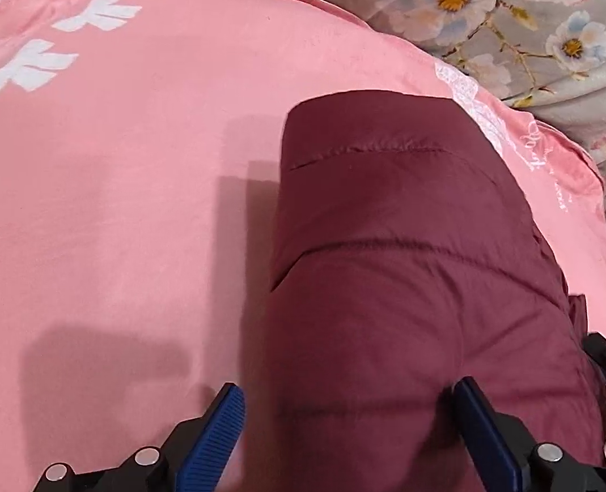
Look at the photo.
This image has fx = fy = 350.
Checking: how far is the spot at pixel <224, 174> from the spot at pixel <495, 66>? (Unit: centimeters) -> 66.8 cm
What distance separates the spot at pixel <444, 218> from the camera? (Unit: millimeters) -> 138 mm
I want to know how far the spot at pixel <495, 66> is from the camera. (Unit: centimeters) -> 59.1 cm
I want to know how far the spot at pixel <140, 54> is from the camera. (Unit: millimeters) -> 296 mm
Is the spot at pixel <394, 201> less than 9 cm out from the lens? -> nope
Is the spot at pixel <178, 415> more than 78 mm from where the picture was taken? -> yep
